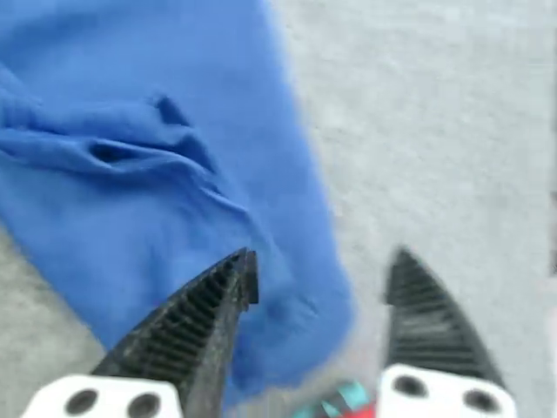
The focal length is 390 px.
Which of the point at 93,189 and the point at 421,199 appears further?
the point at 421,199

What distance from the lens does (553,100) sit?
0.333 meters

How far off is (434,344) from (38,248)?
13.2 centimetres

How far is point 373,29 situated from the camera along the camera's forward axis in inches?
8.48

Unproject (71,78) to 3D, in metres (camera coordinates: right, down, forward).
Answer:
(-0.073, -0.045, 0.143)

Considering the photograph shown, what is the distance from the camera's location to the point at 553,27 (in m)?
0.314

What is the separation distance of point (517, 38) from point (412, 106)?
122 millimetres

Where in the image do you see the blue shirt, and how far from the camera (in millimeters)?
(157, 174), 155 millimeters

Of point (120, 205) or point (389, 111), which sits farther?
point (389, 111)

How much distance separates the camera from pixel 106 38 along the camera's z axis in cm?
14.7

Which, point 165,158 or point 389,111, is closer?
point 165,158

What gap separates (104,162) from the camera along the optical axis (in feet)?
0.467

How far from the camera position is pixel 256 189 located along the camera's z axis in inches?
7.32

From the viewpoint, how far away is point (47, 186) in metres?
0.140

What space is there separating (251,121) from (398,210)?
121 millimetres

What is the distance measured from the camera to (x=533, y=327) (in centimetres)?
37.3

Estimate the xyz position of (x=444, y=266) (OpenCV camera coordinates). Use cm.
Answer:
(12.4, 4.5, 28.9)

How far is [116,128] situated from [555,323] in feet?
1.463
